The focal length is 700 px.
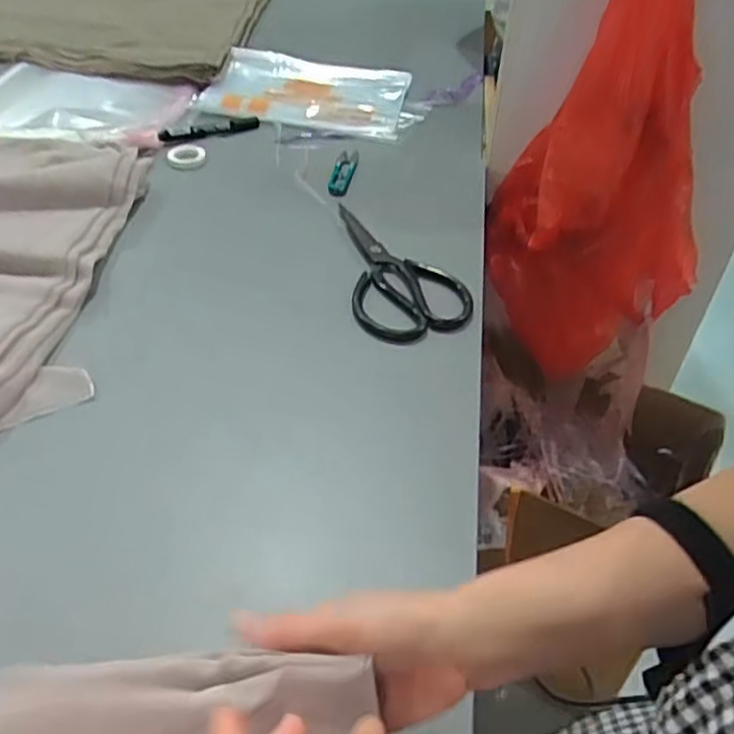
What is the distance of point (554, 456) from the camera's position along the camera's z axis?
1015mm

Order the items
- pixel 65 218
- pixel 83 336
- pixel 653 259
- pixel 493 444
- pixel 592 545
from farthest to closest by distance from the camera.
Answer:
pixel 493 444, pixel 653 259, pixel 65 218, pixel 83 336, pixel 592 545

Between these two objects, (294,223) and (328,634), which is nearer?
(328,634)

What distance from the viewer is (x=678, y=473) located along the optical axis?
1.10 m

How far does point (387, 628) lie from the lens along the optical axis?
344 millimetres

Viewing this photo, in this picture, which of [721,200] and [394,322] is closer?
[394,322]

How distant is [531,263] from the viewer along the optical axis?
918 mm

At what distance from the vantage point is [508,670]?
0.36m

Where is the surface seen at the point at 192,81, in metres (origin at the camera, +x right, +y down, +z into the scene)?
(-0.260, -0.425, 1.049)

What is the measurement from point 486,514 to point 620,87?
2.007 ft

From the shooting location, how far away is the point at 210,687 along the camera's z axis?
33.5cm

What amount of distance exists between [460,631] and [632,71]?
0.88m

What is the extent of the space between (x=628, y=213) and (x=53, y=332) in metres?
0.68

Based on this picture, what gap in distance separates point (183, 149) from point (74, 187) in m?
0.17

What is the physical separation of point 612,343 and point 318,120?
20.58 inches

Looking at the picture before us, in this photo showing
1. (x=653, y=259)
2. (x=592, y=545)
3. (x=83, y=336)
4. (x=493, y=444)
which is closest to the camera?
(x=592, y=545)

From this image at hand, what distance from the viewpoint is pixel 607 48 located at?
0.93 meters

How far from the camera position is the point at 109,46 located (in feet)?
3.51

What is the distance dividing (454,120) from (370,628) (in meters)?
0.88

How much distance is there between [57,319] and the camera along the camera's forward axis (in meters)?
0.65

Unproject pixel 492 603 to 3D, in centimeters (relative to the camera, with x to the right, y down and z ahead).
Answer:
(6.3, 11.9, 35.3)

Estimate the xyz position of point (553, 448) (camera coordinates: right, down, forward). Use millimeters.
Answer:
(271, 119, 1020)

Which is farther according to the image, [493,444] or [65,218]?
[493,444]
